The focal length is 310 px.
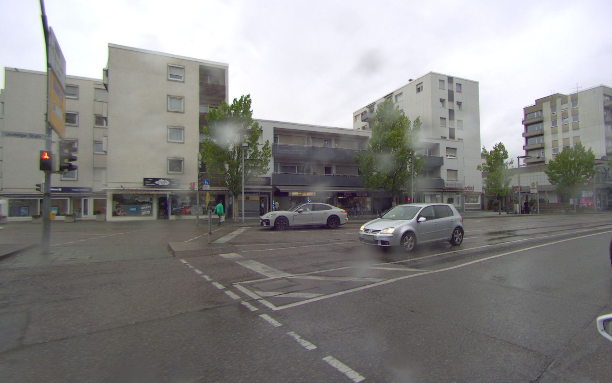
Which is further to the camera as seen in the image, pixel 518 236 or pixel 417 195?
pixel 417 195

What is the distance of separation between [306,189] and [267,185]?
4125mm

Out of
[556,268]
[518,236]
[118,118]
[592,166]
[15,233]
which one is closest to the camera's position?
[556,268]

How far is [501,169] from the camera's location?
116 feet

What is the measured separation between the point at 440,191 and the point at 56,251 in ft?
127

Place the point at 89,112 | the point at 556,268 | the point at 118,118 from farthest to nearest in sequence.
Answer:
the point at 89,112 > the point at 118,118 > the point at 556,268

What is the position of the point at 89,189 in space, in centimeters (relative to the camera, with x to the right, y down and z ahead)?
(-2299, -43, 3293)

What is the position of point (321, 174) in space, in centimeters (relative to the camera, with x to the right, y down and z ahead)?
(131, -193, 3236)

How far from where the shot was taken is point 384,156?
1116 inches

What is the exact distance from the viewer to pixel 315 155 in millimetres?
32673

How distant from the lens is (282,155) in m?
32.0

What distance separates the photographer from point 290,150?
31.0 m

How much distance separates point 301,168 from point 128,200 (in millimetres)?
16525

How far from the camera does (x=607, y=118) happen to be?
62.8 m

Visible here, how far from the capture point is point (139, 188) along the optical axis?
89.5 ft

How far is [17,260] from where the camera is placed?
25.4 feet

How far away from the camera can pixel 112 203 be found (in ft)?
87.0

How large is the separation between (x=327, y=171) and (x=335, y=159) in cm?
160

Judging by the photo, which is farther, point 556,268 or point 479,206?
point 479,206

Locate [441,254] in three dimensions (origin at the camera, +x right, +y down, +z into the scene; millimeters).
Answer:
(3786, 1661, 8923)

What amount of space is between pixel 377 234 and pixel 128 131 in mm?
25580

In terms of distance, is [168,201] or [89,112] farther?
[89,112]

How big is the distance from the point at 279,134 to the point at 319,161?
5.11 meters
